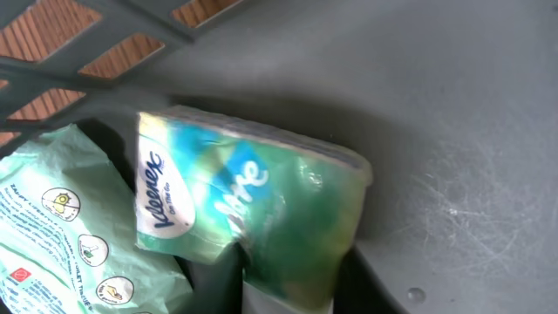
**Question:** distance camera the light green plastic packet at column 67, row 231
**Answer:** 10.3 cm or so.

